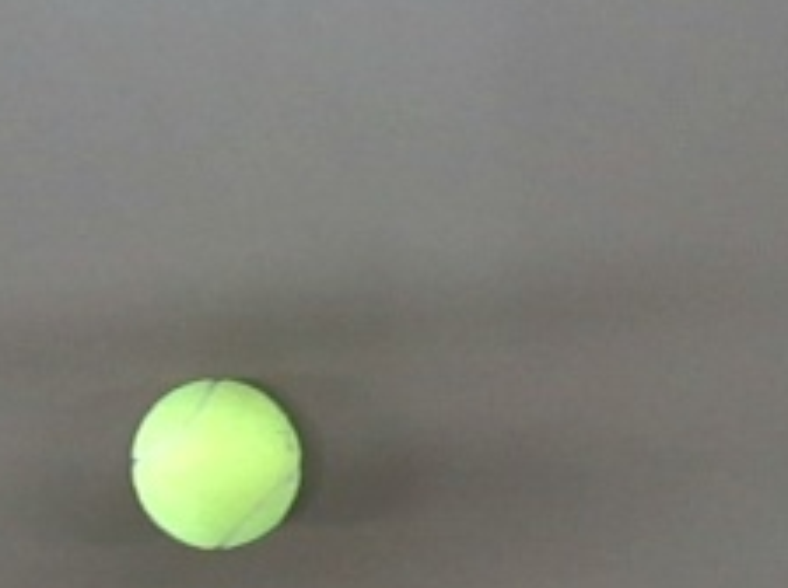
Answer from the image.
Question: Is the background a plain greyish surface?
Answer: Yes, plain and greyish.

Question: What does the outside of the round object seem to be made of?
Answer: Fuzzy yellow-green felt, like a tennis ball.

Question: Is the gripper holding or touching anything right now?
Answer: No gripper is visible in the photo, and nothing is seen being held.

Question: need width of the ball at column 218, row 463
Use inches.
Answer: 2.6

